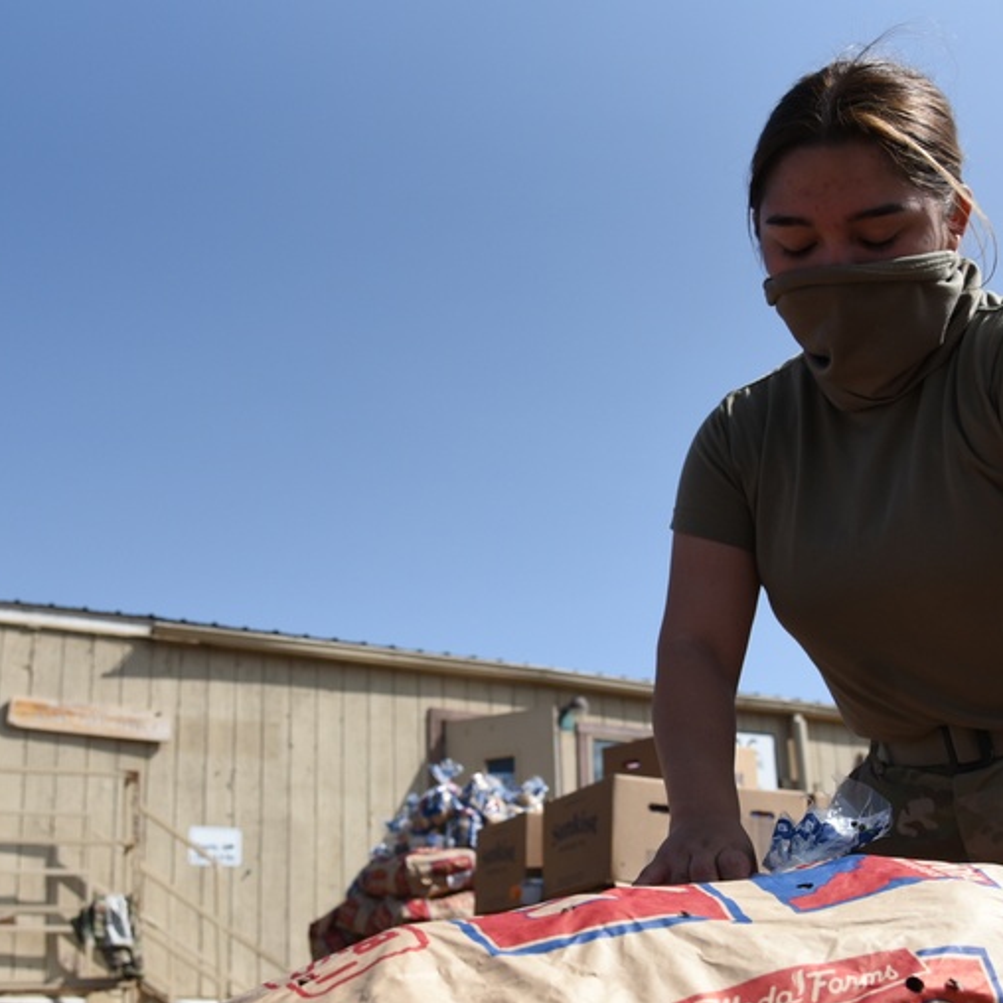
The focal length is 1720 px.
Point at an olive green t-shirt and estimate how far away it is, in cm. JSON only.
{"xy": [934, 524], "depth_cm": 152.5}
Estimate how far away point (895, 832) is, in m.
1.669
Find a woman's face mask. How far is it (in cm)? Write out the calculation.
Position in the image: (873, 320)
Edges: (794, 338), (974, 295)
Size in pixels = √((974 - 794)² + (338 - 295)²) = 185 px
True size ≈ 16.9 cm
Depth = focal length × true size / size in pixels = 1720 × 16.9 / 185 = 157.1 cm
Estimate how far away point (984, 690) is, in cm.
156.4
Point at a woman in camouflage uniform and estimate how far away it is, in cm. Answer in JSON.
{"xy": [964, 563], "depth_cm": 150.6}
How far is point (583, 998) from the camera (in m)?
1.188
